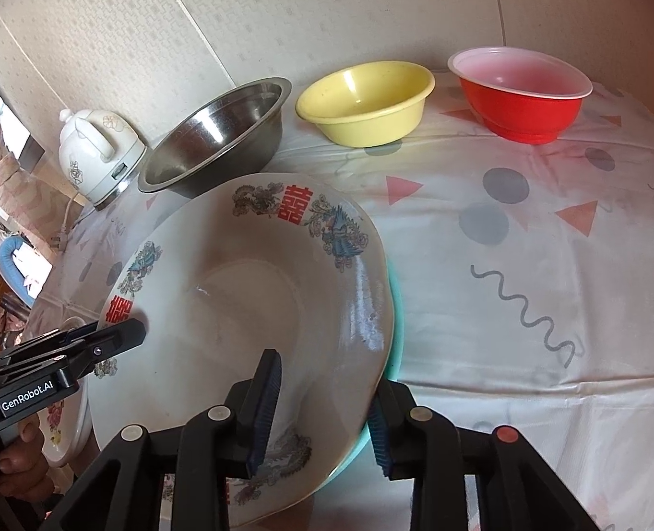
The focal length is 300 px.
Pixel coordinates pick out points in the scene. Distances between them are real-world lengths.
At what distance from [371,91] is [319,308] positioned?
0.716 ft

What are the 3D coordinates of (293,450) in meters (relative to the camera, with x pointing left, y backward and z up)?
(0.012, -0.091, -0.067)

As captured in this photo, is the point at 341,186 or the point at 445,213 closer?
the point at 445,213

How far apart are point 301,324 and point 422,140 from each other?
0.165 metres

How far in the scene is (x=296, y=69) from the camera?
352 millimetres

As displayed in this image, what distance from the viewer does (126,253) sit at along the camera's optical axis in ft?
0.909

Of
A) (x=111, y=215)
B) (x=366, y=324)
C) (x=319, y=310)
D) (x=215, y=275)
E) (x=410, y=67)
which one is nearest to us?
(x=366, y=324)

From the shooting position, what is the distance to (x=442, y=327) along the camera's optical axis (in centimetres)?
13.0

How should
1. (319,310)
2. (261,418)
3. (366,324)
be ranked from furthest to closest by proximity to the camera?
(319,310) > (366,324) > (261,418)

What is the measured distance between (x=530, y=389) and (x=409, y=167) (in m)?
0.159

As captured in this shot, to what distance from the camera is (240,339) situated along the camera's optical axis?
158 millimetres

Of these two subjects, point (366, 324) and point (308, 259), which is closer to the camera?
point (366, 324)

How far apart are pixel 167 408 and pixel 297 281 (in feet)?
0.365

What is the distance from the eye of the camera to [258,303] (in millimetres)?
165

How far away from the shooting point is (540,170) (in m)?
0.154

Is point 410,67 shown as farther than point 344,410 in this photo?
Yes

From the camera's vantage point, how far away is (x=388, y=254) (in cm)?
16.2

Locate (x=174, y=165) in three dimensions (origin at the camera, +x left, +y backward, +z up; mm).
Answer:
(169, -286, 113)

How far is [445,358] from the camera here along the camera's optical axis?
0.400 feet

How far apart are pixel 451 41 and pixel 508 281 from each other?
13.19 inches

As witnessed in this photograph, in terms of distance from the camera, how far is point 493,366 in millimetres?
111

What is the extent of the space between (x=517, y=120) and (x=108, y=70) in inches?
23.92

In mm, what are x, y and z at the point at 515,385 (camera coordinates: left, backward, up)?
(-83, -103, -52)
